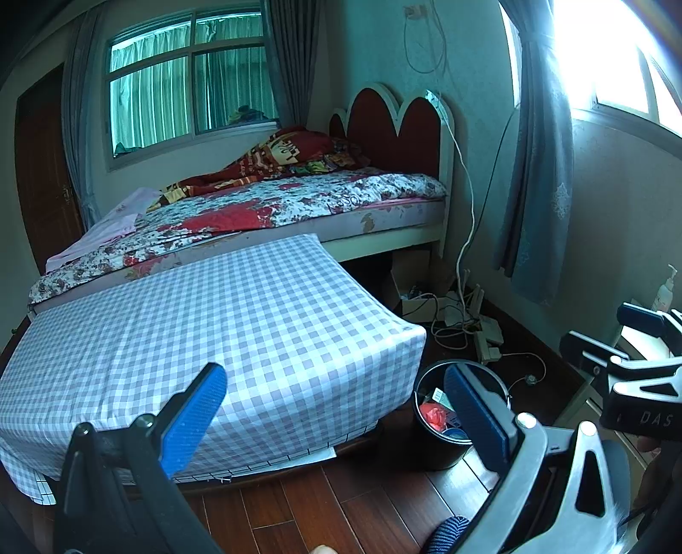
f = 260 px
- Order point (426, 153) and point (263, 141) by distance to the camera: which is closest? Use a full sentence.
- Comparing point (426, 153) and point (263, 141), the smaller distance from the camera belongs to point (426, 153).
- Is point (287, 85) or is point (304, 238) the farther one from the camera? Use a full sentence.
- Measured from the camera, the farther of point (287, 85) and point (304, 238) is point (287, 85).
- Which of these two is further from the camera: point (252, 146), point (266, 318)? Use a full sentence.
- Comparing point (252, 146) with point (266, 318), the object at greater depth is point (252, 146).
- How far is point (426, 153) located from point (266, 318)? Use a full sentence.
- The 3D distance between point (426, 153) and point (266, 318) comes to 111.9 centimetres.
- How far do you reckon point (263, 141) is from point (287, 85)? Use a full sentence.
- distance from point (263, 141) to point (287, 85) is roughly 55.1 centimetres
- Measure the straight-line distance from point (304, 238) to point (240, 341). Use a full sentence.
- The actual distance between point (304, 238) and point (240, 341) is close to 43.9 centimetres.
